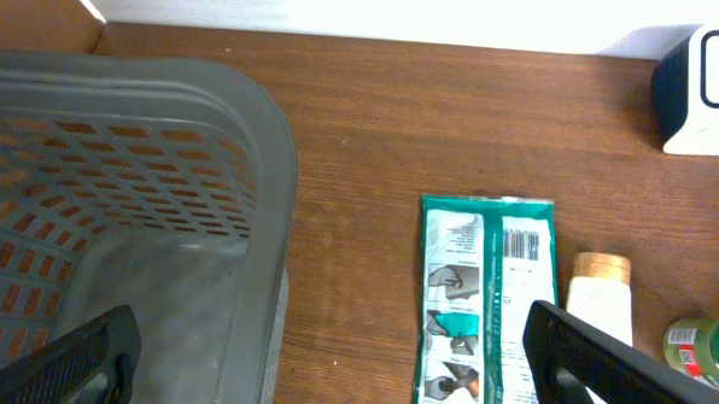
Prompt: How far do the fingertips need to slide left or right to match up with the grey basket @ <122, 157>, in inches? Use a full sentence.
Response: Seen from the wrist camera, the grey basket @ <122, 157> is offset from the fingertips by 5.8 in to the left.

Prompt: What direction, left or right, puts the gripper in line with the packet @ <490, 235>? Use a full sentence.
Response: The packet @ <490, 235> lies to the gripper's right.

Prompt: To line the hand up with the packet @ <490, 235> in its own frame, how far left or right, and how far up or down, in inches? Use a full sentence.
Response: The sideways and vertical offset from the gripper's axis to the packet @ <490, 235> is 6.6 in to the right and 6.3 in down.

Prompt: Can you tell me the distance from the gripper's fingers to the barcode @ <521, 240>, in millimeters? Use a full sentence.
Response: The Euclidean distance from the gripper fingertips to the barcode @ <521, 240> is 381 mm.

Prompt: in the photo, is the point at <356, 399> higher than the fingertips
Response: No.

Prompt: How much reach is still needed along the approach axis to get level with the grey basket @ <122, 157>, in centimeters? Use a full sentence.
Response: The approach-axis offset between the TCP and the grey basket @ <122, 157> is 18.3 cm.

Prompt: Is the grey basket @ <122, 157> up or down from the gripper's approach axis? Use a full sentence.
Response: In gripper coordinates, the vertical direction toward the grey basket @ <122, 157> is down.

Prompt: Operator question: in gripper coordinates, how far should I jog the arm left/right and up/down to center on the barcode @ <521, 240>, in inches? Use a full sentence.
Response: To center the barcode @ <521, 240> on the tool axis, the gripper moves 7.9 in to the right and 6.4 in down.

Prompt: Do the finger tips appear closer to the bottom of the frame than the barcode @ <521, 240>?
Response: Yes.

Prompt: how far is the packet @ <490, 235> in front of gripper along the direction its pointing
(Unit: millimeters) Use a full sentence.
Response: Measured along the approach axis, the fingertips are short of the packet @ <490, 235> by 287 mm.

